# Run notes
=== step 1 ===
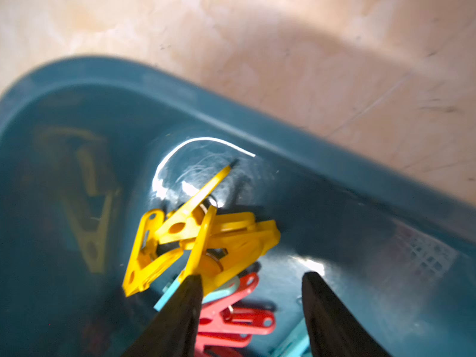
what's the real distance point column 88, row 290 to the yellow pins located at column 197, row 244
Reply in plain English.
The 3D distance between point column 88, row 290 and the yellow pins located at column 197, row 244 comes to 76 millimetres.
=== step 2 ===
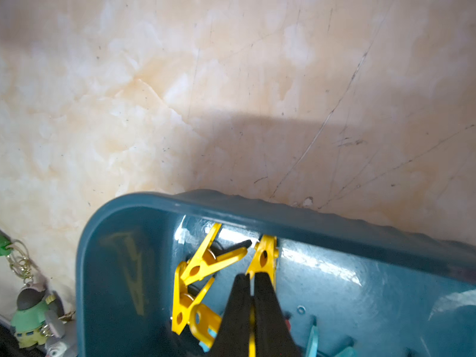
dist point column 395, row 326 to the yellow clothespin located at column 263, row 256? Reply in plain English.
The distance from point column 395, row 326 to the yellow clothespin located at column 263, row 256 is 92 millimetres.
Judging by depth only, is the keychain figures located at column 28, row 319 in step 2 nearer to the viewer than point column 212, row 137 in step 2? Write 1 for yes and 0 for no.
0
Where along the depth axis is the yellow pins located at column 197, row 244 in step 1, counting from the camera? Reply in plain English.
From where the picture was taken, the yellow pins located at column 197, row 244 in step 1 is about 96 millimetres away.
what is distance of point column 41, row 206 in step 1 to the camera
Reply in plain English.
Relative to the camera, point column 41, row 206 in step 1 sits at a depth of 80 millimetres.
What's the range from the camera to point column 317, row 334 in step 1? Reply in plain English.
The distance from the camera to point column 317, row 334 in step 1 comes out to 80 millimetres.
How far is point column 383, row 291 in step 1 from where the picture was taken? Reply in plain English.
In camera coordinates, point column 383, row 291 in step 1 has a depth of 103 millimetres.
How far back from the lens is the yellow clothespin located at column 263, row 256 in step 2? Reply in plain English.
The estimated depth of the yellow clothespin located at column 263, row 256 in step 2 from the camera is 135 millimetres.
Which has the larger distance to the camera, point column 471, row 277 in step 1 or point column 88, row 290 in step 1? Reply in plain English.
For point column 471, row 277 in step 1 versus point column 88, row 290 in step 1, the deeper object is point column 88, row 290 in step 1.
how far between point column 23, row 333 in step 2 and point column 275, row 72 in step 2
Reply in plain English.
The Euclidean distance from point column 23, row 333 in step 2 to point column 275, row 72 in step 2 measures 327 millimetres.
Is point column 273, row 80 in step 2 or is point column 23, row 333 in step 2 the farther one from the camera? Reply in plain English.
Of point column 273, row 80 in step 2 and point column 23, row 333 in step 2, the more distant from the viewpoint is point column 23, row 333 in step 2.
